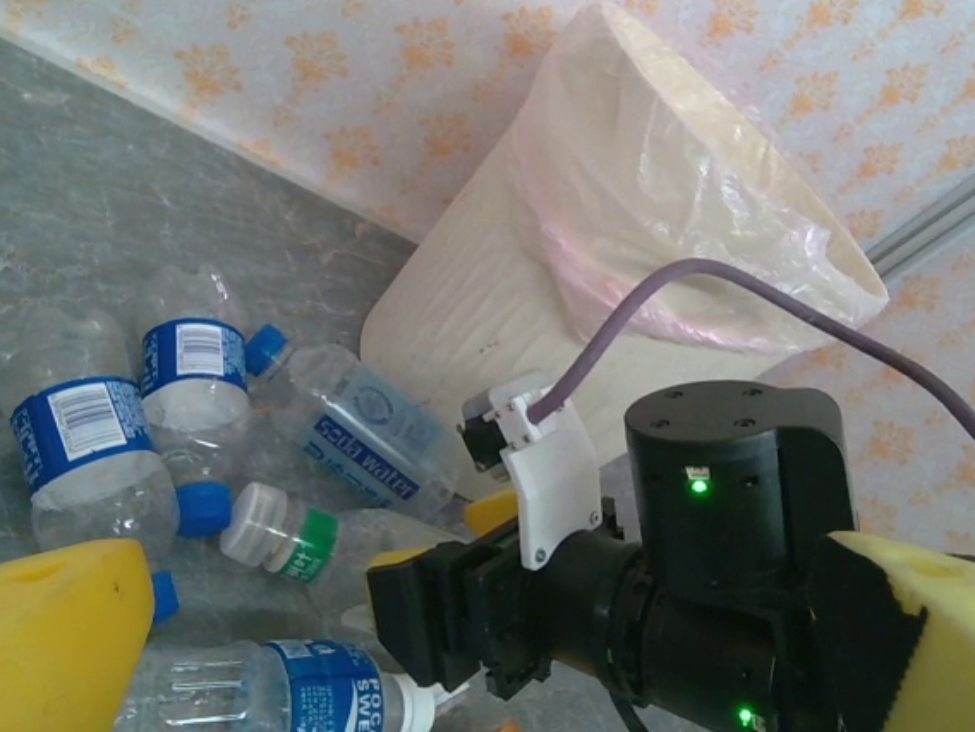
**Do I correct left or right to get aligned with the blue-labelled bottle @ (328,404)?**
left

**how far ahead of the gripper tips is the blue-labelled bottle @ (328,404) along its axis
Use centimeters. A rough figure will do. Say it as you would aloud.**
twenty-eight centimetres

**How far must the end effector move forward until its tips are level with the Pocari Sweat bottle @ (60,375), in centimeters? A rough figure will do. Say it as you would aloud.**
nineteen centimetres

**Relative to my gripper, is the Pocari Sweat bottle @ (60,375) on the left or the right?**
left

